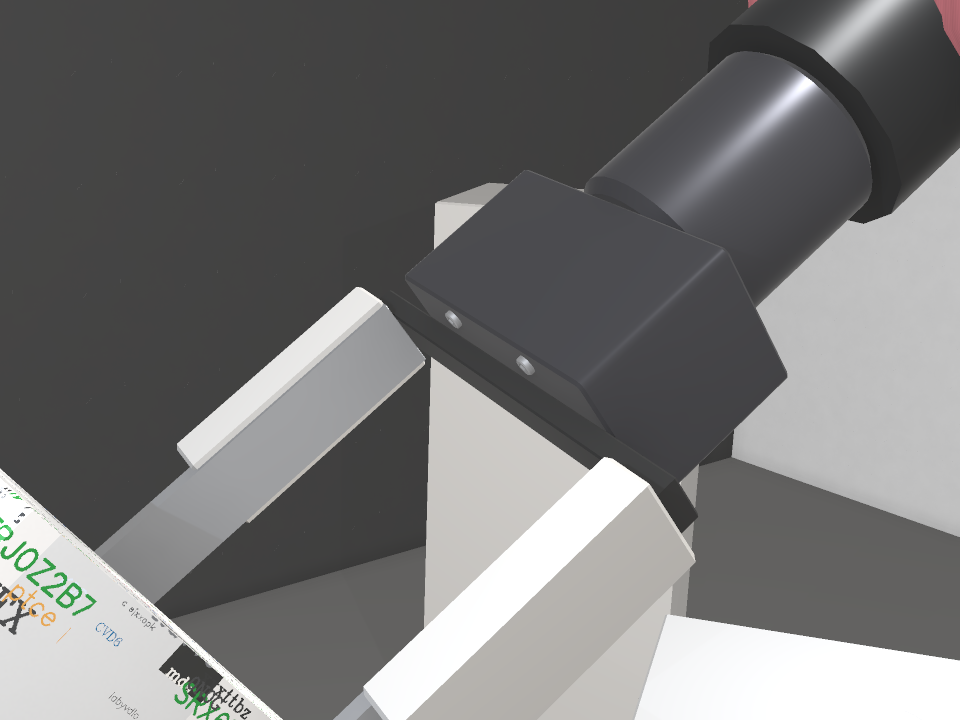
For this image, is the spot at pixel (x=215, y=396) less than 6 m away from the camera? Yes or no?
Yes.
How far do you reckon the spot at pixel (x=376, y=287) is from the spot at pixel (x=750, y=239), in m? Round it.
2.9 m.
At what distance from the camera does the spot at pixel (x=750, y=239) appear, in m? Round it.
0.3 m.
